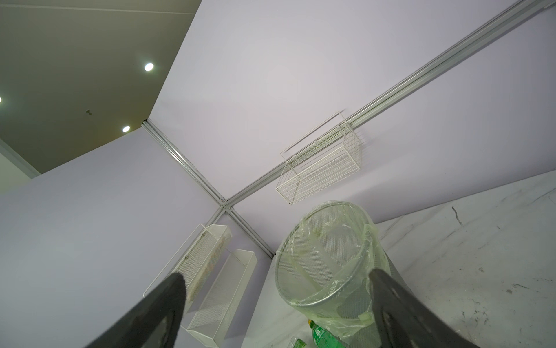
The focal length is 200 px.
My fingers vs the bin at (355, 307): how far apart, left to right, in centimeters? 14.8 centimeters right
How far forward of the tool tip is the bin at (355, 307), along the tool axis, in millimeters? 146 millimeters
